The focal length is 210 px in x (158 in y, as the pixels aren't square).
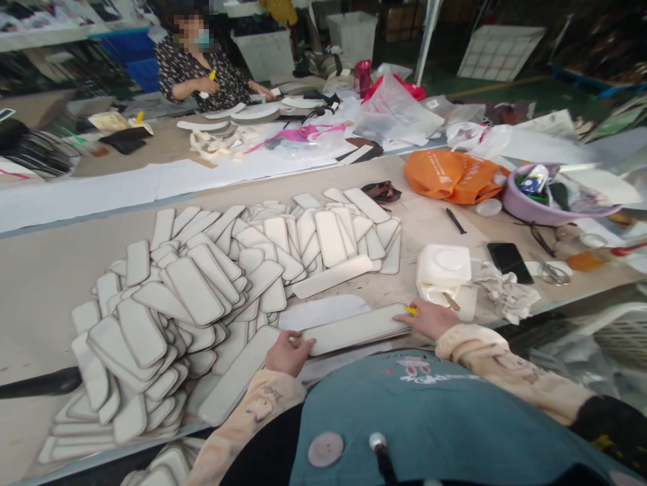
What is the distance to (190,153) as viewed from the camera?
1122 mm

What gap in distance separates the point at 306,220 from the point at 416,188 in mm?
437

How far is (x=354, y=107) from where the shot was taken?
44.33 inches

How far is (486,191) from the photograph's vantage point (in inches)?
25.32

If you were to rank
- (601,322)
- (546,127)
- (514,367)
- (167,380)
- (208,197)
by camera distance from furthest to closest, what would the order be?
(546,127) > (208,197) > (601,322) > (167,380) > (514,367)

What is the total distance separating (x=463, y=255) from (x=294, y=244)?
44.8 centimetres

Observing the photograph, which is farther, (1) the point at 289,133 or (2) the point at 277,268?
(1) the point at 289,133

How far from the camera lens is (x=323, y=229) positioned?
25.13 inches

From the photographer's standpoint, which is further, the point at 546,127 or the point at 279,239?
the point at 546,127

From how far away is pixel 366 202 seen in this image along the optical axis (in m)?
0.763

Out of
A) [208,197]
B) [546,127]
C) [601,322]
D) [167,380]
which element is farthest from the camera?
[546,127]

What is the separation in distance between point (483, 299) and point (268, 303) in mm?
583

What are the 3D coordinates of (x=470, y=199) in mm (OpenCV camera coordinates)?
(482, -186, 644)

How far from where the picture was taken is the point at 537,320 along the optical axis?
0.859m

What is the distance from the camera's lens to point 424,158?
0.735 m

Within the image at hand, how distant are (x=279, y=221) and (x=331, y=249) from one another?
0.196m

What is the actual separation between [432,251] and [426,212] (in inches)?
11.35

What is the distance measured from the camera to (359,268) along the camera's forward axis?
1.929 ft

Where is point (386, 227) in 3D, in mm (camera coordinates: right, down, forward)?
(210, -68, 671)

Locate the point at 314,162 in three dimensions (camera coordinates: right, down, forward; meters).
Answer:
(-0.034, -0.474, 0.964)

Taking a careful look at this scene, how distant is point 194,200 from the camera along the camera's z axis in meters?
0.916

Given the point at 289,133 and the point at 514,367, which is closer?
the point at 514,367

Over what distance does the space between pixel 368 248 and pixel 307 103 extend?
1.309 meters
